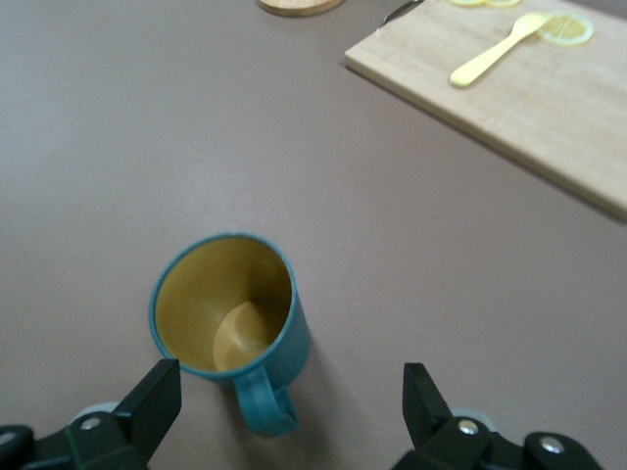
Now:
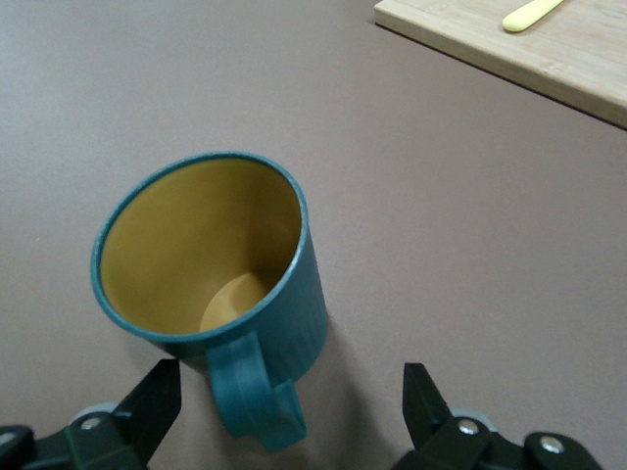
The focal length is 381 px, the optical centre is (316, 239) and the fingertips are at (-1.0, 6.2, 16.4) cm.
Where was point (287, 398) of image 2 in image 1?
[284, 402]
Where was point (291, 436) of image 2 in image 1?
[287, 427]
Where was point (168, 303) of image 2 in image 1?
[191, 335]
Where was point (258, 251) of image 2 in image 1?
[254, 284]
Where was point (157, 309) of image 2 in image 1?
[188, 343]
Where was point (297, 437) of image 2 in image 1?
[291, 427]
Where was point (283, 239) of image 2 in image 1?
[273, 273]
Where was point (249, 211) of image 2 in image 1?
[248, 263]
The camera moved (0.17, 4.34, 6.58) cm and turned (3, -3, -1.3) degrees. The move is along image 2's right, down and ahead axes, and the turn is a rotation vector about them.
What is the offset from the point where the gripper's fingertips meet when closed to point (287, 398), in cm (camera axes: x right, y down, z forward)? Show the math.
In image 1: (284, 402)
Lens distortion: small
Without the rotation = (284, 402) rotated by (-3, 3, 1.3) degrees = (300, 425)
Parallax in y = 425 - 398 = 27 px
Pixels from centre = 425 - 239 = 186 px
Depth = (focal length · move down - pixels from centre · move ahead) / parallax = (381 · 4.34 - 186 · 6.58) / 27 = (1653.54 - 1223.88) / 27 = 429.66 / 27 = 15.9 cm
Right of the camera = (x - centre x) · depth / focal length = (287 - 316) · 15.9 / 381 = -1.2 cm
Down from the camera = (y - centre y) · depth / focal length = (398 - 239) · 15.9 / 381 = 6.6 cm
Offset = (right, down, depth) - fingertips = (-1.2, 6.6, 15.9) - (-1.0, 6.2, 16.4) = (-0.2, 0.4, -0.5) cm
Is that point where the fingertips would close? yes
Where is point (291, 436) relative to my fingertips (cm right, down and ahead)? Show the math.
In image 1: (287, 427)
Lens distortion: small, but the point shifts too little to triangulate reliably
Depth ≈ 15.4 cm
Right of the camera = (x - centre x) · depth / focal length = (291 - 316) · 15.4 / 381 = -1.0 cm
Down from the camera = (y - centre y) · depth / focal length = (436 - 239) · 15.4 / 381 = 8.0 cm
Offset = (right, down, depth) - fingertips = (-1.0, 8.0, 15.4) - (-1.0, 6.2, 16.4) = (0.0, 1.8, -1.0) cm
Is that point where the fingertips would close? maybe
